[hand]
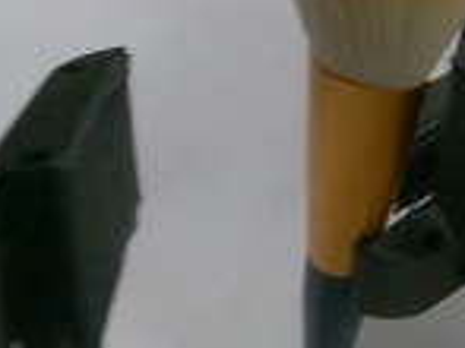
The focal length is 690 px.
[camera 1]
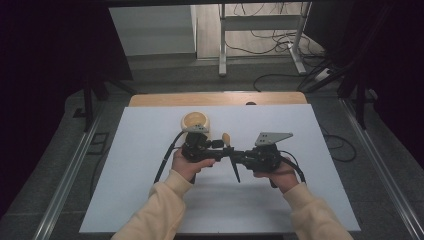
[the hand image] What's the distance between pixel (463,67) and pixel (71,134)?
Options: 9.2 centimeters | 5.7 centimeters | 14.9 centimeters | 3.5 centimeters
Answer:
5.7 centimeters
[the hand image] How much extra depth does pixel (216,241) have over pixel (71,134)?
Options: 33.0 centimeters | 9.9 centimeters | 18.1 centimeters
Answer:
18.1 centimeters
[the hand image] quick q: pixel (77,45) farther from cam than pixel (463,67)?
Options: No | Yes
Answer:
Yes
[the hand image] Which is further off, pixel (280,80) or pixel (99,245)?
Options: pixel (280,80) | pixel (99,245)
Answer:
pixel (280,80)
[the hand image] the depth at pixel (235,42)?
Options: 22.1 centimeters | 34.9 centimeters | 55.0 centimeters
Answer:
34.9 centimeters
